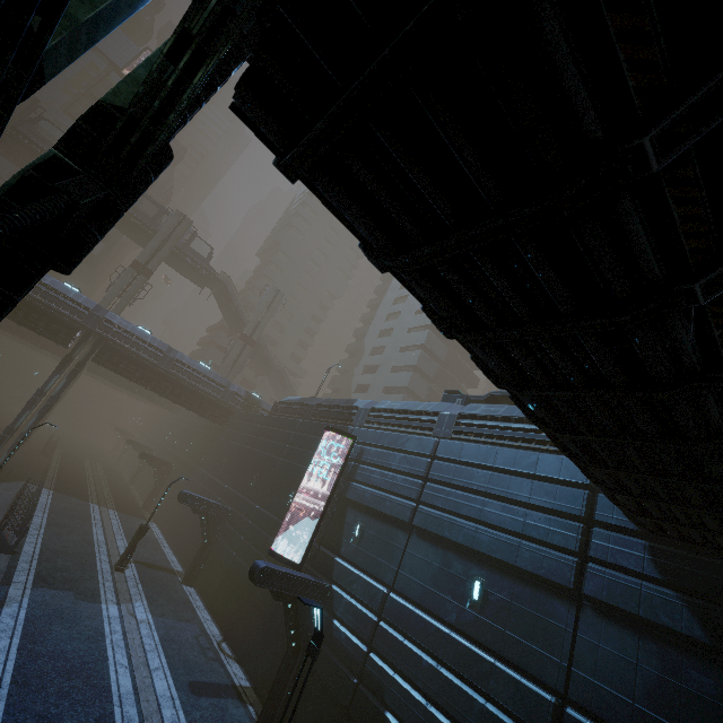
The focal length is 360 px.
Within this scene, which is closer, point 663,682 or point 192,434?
point 663,682

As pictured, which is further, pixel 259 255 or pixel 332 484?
pixel 259 255

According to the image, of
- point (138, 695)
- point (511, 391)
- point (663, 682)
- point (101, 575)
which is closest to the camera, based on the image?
point (511, 391)

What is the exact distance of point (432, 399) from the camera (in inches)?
1732

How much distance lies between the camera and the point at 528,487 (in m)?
11.6

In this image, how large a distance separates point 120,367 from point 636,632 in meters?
33.9

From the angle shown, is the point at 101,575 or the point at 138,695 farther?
the point at 101,575

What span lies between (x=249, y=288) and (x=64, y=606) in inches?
2217

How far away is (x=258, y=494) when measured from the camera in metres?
23.7

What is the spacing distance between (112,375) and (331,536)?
1652 inches

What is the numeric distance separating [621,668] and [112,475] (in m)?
55.5

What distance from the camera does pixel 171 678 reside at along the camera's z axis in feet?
44.1

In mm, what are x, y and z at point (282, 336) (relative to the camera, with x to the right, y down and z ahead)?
(-14375, -4654, 66188)

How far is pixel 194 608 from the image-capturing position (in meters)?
20.0

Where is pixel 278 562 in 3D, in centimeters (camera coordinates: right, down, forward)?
(-419, 1012, 1825)

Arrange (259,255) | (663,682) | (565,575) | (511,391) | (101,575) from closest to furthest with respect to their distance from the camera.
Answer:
(511,391)
(663,682)
(565,575)
(101,575)
(259,255)

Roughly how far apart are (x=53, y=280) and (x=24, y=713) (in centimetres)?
2727

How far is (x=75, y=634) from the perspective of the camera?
13.4m

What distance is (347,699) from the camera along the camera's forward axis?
12.0m

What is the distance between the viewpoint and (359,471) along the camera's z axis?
17672mm

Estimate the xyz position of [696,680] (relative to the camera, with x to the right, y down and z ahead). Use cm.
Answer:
(686, 653, 740)

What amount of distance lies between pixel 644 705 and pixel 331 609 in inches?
401

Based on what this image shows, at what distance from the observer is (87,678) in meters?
11.6
